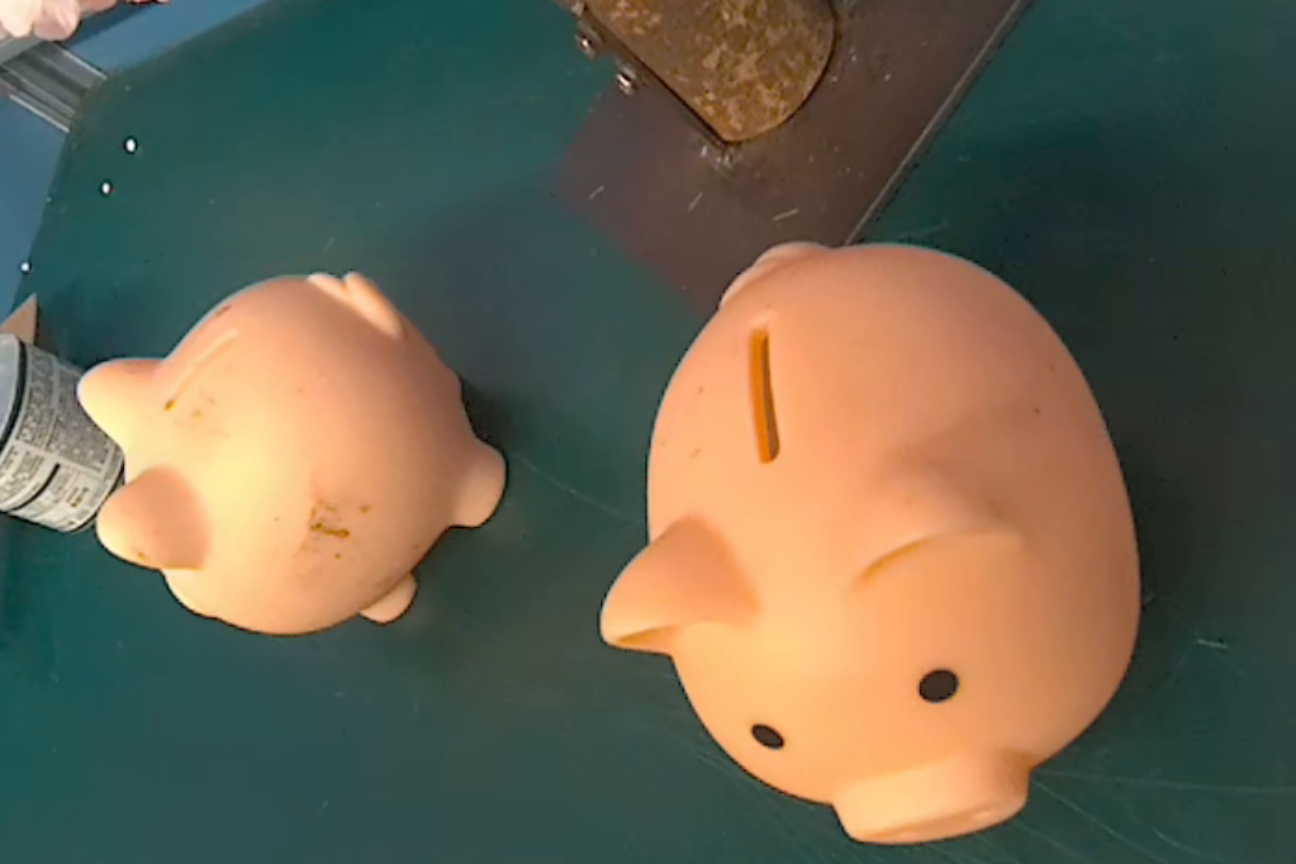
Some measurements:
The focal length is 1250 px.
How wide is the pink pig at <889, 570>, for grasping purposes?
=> Somewhere near 0.107 metres.
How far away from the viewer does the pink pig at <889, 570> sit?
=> Roughly 0.225 metres from the viewpoint.
